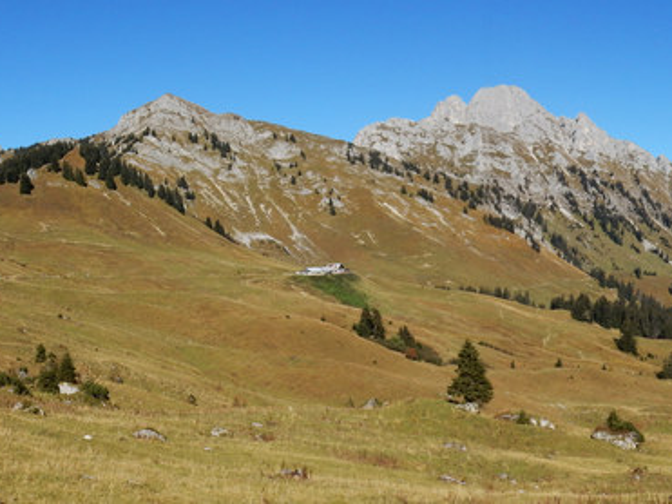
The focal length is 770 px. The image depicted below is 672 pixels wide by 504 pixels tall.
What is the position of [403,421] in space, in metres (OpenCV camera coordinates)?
(3.90, 9.32, 42.68)

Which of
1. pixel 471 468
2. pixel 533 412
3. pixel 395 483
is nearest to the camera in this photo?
pixel 395 483

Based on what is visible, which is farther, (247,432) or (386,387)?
(386,387)

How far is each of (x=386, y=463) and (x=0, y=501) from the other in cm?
1753

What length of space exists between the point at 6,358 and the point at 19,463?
3015cm

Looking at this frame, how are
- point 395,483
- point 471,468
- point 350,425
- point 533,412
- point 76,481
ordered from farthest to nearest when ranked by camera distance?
point 533,412
point 350,425
point 471,468
point 395,483
point 76,481

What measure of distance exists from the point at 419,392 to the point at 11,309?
3650 centimetres

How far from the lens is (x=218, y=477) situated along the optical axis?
23700mm

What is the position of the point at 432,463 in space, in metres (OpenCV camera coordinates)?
(4.30, 9.12, 33.30)

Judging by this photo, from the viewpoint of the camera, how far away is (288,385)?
225 feet

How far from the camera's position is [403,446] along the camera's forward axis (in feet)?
118

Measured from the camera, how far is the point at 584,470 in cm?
3596

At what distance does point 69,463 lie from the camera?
74.1 ft

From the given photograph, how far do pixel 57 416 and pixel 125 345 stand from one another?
121 ft

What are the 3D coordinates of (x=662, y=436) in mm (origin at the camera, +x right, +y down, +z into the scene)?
(29864, 16842, 66804)

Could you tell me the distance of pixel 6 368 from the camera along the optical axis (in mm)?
47063

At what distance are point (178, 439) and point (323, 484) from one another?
7853 mm

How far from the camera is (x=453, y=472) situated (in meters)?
32.2

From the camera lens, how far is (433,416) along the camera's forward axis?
142 ft

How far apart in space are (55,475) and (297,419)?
68.3 feet

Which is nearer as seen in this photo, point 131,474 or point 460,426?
point 131,474

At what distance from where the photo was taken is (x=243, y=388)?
209ft

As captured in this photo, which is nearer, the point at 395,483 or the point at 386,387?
the point at 395,483
